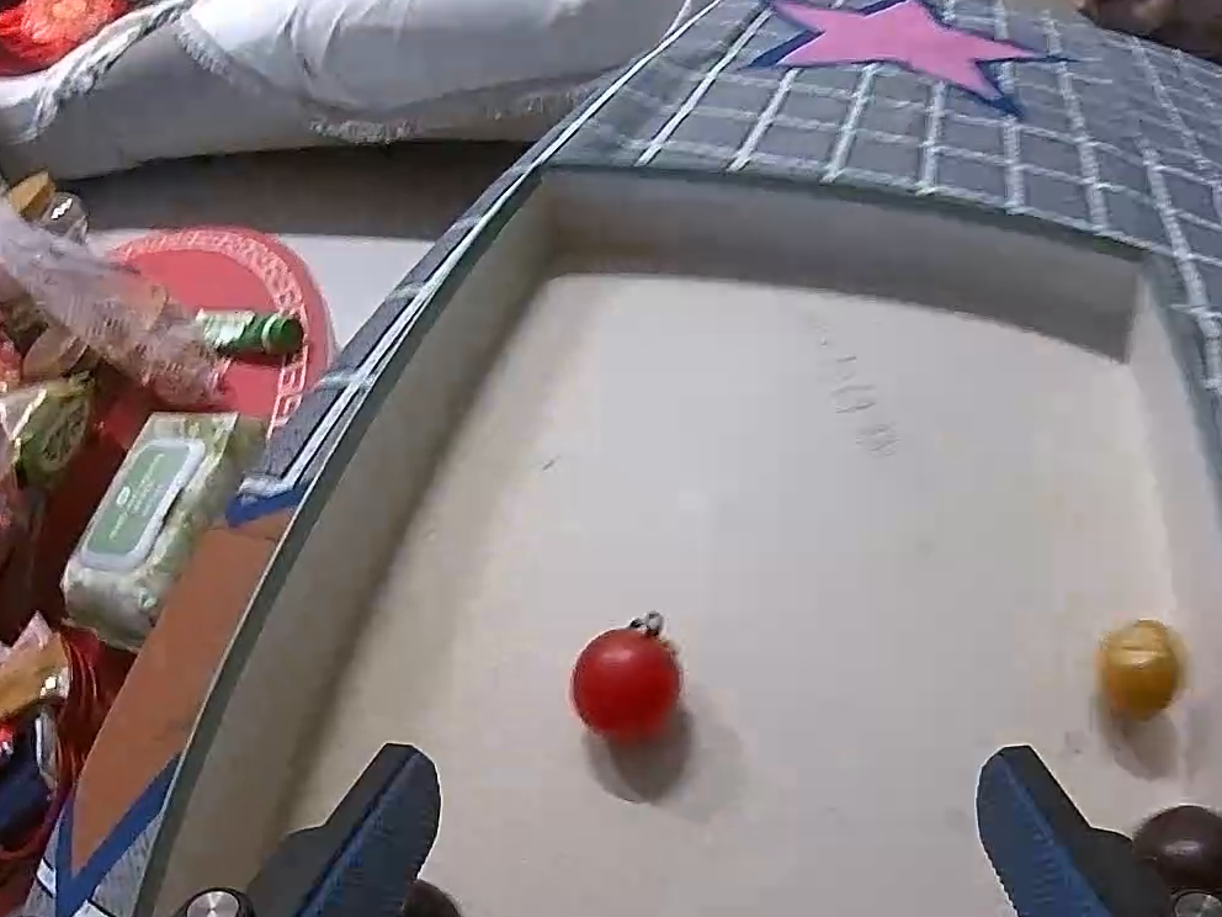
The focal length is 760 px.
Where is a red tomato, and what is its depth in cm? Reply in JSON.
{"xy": [626, 673], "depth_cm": 14.2}
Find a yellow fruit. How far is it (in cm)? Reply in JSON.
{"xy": [1140, 662], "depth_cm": 14.3}
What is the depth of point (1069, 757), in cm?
15.0
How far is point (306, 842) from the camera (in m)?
0.079
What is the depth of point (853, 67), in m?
0.359
